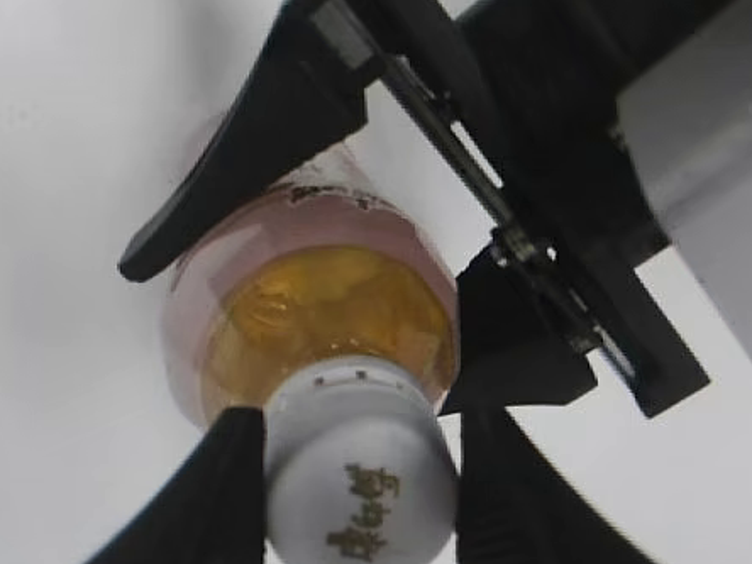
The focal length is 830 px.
Question: My fingers need to get to the white cap at pixel 359,463. Left or right, up or down, forward or back, by how much each? (Unit: cm) Reply in plain English.
Answer: Measured from the fingertips in the gripper frame, the white cap at pixel 359,463 lies 0.1cm to the left, 0.9cm up and 1.0cm back.

